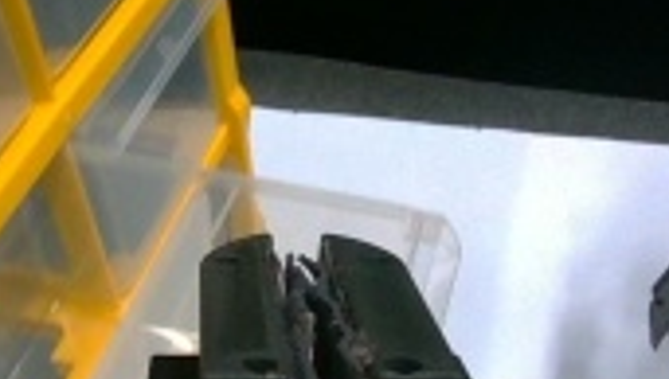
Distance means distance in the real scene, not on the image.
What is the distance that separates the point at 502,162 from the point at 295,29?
3.336 feet

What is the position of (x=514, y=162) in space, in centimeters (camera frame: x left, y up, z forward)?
(-11.1, 1.6, 56.3)

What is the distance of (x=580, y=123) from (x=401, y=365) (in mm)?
1409

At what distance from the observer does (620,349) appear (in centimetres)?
45.0

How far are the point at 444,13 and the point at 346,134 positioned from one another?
2.943 feet

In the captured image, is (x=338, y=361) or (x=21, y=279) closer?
(x=338, y=361)

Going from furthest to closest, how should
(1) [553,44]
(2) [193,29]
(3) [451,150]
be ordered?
(1) [553,44] → (3) [451,150] → (2) [193,29]

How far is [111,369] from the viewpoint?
0.307m

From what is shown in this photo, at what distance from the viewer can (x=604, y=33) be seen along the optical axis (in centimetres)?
139.4

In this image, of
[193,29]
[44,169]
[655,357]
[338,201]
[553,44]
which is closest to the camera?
[338,201]

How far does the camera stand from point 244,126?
0.415m

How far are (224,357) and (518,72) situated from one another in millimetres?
1444

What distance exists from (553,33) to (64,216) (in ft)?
4.030

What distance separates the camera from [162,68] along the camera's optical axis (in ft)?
1.027

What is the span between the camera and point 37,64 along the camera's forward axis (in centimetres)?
24.9

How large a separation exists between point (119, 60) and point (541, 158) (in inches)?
13.35

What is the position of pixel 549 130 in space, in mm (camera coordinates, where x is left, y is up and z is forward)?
(-332, 88, 1419)

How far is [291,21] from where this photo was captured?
1523 mm

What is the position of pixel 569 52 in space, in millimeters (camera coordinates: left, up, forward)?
(-361, 210, 1432)

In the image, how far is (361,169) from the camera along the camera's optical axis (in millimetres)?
561

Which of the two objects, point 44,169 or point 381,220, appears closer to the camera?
point 381,220

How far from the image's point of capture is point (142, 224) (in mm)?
282
